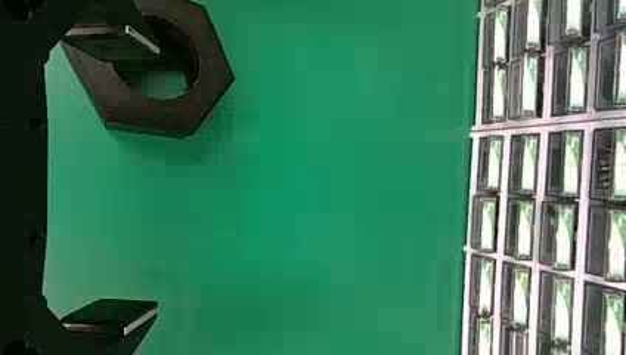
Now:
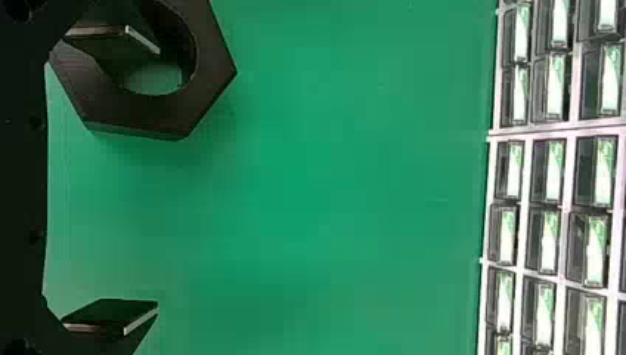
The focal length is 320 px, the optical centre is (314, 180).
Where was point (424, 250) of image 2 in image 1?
[410, 239]
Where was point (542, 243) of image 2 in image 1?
[519, 230]
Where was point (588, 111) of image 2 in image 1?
[559, 108]
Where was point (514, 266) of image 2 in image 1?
[494, 253]
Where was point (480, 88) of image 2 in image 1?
[463, 86]
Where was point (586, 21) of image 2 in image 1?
[557, 25]
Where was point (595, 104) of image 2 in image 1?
[564, 102]
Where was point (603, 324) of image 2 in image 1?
[571, 303]
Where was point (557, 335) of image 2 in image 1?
[532, 314]
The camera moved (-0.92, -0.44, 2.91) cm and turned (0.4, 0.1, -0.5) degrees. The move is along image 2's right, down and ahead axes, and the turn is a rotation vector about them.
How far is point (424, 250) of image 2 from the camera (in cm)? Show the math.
Same point in image 1: (410, 239)
Lens distortion: small
With the camera's turn undone = (410, 239) rotated by (-0.4, -0.1, 0.5) degrees = (409, 242)
Disparity in x = 409 - 424 = -15 px
Pixels from centre = 409 - 314 = 95 px
Depth = (focal length * move right - pixels from centre * move ahead) / disparity = (320 * (-0.92) - 95 * 2.91) / (-15) = (-294.4 - 276.45) / (-15) = -570.85 / (-15) = 38.1 cm
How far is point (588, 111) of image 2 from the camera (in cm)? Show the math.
Same point in image 1: (559, 108)
Lens distortion: small
With the camera's turn undone = (559, 108) rotated by (-0.4, -0.1, 0.5) degrees = (558, 113)
Disparity in x = 558 - 588 = -30 px
Pixels from centre = 558 - 314 = 244 px
Depth = (focal length * move right - pixels from centre * move ahead) / disparity = (320 * (-0.92) - 244 * 2.91) / (-30) = (-294.4 - 710.04) / (-30) = -1004.44 / (-30) = 33.5 cm
